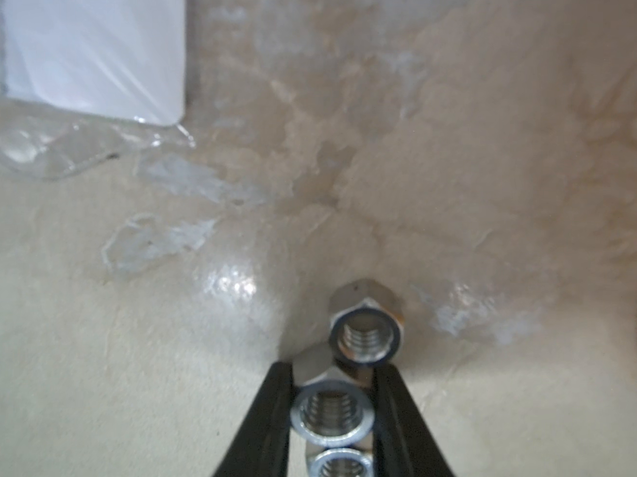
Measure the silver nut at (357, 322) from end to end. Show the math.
True size ~ 1.9 cm
Edge pixels: (330, 323), (403, 322)
Apparent size = sqrt((403 - 330)**2 + (323 - 322)**2) = 73 px
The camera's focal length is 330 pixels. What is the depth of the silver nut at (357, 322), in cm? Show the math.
Distance from the camera = focal length * true size / apparent size = 330 * 1.9 / 73 = 8.6 cm
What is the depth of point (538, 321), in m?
0.092
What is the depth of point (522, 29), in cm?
6.8
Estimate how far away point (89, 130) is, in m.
0.077
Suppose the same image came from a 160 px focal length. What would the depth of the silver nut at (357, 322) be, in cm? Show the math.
Distance from the camera = focal length * true size / apparent size = 160 * 1.9 / 73 = 4.2 cm
